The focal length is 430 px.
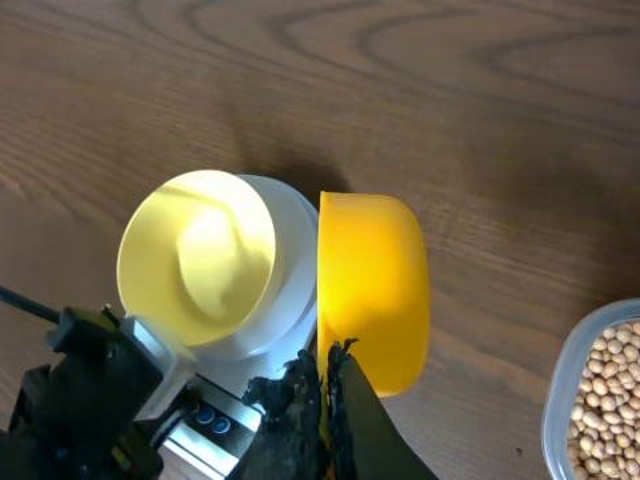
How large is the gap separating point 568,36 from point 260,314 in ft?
1.045

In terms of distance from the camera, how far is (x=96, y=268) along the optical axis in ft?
1.328

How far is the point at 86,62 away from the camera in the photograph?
0.485m

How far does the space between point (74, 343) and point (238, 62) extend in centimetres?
31.5

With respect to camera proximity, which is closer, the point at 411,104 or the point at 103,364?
the point at 103,364

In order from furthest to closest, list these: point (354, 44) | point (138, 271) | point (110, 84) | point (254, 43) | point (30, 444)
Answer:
point (110, 84), point (254, 43), point (354, 44), point (138, 271), point (30, 444)

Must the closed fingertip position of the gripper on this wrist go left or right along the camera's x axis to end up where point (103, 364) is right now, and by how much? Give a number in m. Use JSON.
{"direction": "left", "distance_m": 0.107}

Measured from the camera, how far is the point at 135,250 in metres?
0.307

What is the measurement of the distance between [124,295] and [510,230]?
0.900 ft

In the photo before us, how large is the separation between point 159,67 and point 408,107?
0.270 meters

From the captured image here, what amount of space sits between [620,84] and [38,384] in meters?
0.435

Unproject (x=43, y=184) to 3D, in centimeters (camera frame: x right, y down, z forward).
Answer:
(-29.6, -5.9, 45.3)

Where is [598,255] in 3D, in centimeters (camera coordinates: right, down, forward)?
(18.8, 1.0, 29.5)

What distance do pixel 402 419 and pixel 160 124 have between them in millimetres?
349

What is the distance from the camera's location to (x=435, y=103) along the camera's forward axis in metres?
0.356

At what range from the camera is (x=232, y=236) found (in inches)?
12.68

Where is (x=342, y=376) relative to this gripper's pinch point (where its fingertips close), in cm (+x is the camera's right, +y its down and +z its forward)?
(0.6, -1.1, -1.9)

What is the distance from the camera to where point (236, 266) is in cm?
31.8

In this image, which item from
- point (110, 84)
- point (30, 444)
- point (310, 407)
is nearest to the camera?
point (310, 407)

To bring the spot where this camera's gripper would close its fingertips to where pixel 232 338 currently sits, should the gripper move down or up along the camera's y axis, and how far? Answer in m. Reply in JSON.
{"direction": "down", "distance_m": 0.035}

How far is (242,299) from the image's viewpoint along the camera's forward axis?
1.021 ft

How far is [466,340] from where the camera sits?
11.94 inches

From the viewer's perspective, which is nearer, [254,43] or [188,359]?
[188,359]

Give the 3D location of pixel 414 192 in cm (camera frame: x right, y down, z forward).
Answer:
(7.4, -3.7, 34.1)

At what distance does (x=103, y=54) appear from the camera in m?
0.480

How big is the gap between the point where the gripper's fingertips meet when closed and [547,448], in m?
0.178

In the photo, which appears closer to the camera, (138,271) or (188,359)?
(188,359)
